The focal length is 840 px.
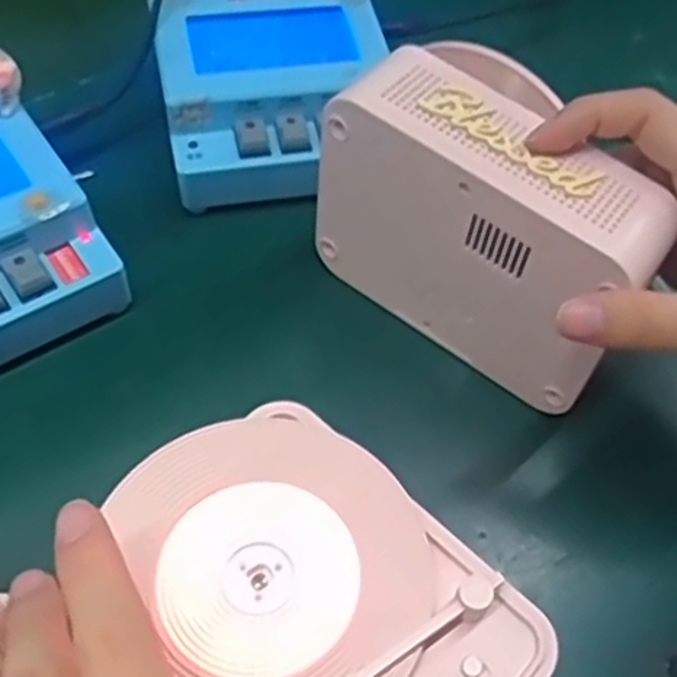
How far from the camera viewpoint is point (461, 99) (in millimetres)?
289

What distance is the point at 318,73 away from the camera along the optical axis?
371 millimetres

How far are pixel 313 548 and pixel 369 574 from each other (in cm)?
1.9

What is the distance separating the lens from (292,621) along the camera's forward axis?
0.801 feet

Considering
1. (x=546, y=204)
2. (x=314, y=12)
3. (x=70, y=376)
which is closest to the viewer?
(x=546, y=204)

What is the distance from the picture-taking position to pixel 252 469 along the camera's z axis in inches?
10.54

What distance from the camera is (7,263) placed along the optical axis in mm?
322

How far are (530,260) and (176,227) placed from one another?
0.168m

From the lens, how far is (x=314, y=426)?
0.915ft

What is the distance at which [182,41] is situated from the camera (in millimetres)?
375

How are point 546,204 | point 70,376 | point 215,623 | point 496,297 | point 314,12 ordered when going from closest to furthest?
1. point 215,623
2. point 546,204
3. point 496,297
4. point 70,376
5. point 314,12

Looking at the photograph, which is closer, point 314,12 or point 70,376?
point 70,376

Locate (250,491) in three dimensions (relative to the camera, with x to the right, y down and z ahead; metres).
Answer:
(-0.027, 0.048, 0.264)

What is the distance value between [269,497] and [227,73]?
0.197m

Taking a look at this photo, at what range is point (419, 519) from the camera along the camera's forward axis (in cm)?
26.4

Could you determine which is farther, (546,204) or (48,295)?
(48,295)

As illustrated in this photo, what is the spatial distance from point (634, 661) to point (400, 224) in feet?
0.581

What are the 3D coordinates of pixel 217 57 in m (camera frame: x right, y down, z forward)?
(-0.052, -0.123, 0.375)

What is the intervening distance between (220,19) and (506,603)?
0.283 m

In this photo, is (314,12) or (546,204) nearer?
(546,204)

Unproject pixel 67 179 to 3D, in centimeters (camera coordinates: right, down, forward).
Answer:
(-10.1, -6.0, 32.8)

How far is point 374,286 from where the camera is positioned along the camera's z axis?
0.354 metres

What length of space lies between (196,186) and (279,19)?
0.303 feet
